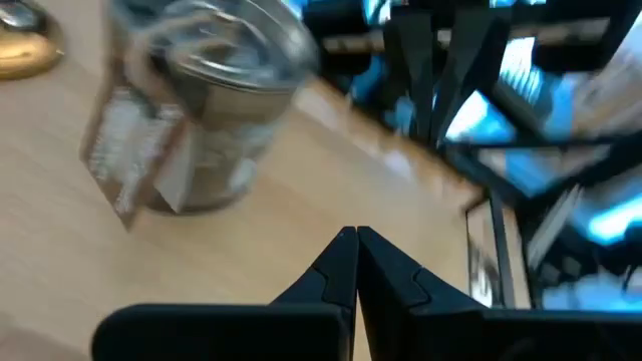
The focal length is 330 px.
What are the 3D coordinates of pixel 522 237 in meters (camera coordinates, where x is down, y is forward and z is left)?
(0.102, 0.617, -0.380)

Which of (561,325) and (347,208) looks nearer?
(561,325)

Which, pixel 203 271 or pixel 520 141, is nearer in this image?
pixel 203 271

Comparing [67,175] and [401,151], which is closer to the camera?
[67,175]

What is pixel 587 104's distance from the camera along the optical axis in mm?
2962

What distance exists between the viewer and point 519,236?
2.005ft

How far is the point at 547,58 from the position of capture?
0.674ft

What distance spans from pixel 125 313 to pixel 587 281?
3.028 feet

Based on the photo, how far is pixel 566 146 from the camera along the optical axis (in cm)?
53.3

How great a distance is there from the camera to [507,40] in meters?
0.191

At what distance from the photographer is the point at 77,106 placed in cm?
16.7

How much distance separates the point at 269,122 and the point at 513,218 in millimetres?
648

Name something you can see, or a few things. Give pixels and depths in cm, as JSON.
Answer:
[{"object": "silver holder", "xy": [206, 111], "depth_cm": 11.1}]

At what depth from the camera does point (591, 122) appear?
2.995m

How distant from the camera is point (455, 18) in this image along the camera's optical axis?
18.9 cm

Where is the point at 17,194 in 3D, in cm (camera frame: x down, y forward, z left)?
(0.4, 13.4, 12.8)

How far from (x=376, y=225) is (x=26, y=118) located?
20.4 centimetres

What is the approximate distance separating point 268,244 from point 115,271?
0.072 m
